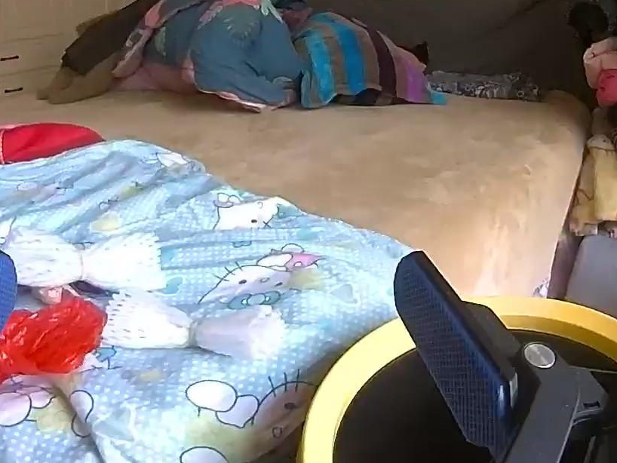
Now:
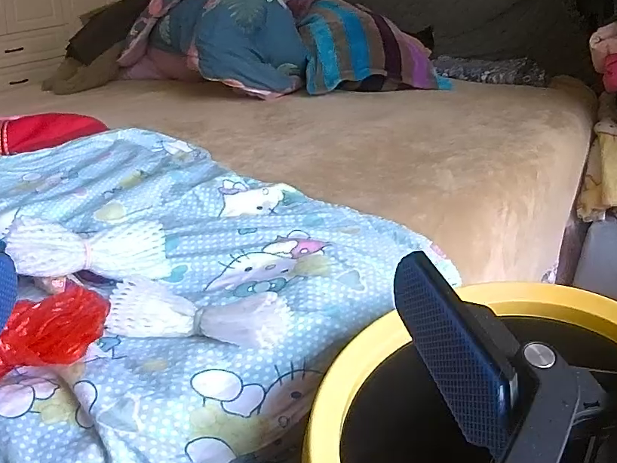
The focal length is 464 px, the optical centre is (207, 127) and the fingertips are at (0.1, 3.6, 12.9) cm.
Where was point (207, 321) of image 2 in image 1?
[202, 333]
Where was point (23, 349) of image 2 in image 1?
[20, 358]
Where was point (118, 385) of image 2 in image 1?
[114, 395]
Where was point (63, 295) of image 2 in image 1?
[60, 305]
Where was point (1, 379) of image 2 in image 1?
out of view
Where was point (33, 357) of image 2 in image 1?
[30, 366]
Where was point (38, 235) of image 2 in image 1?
[35, 246]
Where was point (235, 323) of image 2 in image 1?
[230, 334]
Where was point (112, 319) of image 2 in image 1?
[108, 330]
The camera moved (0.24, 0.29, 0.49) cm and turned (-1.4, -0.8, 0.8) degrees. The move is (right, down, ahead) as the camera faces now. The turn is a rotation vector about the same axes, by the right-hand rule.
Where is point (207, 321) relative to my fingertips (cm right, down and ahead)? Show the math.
Same point in image 1: (202, 333)
Lens distortion: too large to triangulate
Depth ≈ 30.8 cm
Right of the camera ≈ 0.0 cm
Down from the camera ≈ 13.8 cm
From the fingertips = (right, down, depth) - fingertips = (0.0, 13.8, 30.8) - (0.1, 3.6, 12.9) = (-0.1, 10.2, 17.9) cm
Would closing now pinch that exact spot? no
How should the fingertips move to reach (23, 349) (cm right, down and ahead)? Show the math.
Same point in image 1: (20, 358)
Lens distortion: too large to triangulate
Depth ≈ 26.5 cm
Right of the camera ≈ -12.2 cm
Down from the camera ≈ 14.8 cm
From the fingertips = (right, down, depth) - fingertips = (-12.2, 14.8, 26.5) - (0.1, 3.6, 12.9) = (-12.3, 11.2, 13.6) cm
Would closing now pinch that exact spot? no
